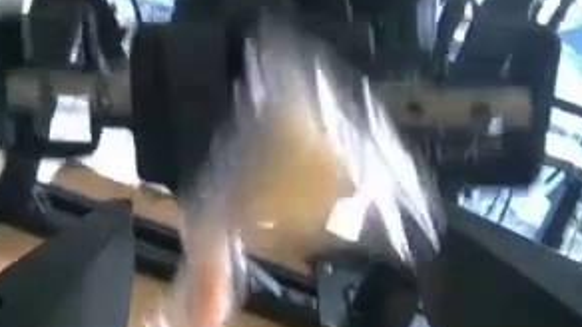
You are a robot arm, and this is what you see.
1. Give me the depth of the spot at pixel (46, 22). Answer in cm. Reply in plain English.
Looking through the camera, the spot at pixel (46, 22) is about 22 centimeters away.
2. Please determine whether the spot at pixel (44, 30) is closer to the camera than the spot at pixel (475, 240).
No.
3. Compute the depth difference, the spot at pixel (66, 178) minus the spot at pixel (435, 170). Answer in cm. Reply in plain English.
How much farther the spot at pixel (66, 178) is than the spot at pixel (435, 170) from the camera: 47 centimeters.
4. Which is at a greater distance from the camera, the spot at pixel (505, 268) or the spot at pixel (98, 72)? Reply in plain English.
Of the spot at pixel (505, 268) and the spot at pixel (98, 72), the one sitting further away is the spot at pixel (98, 72).
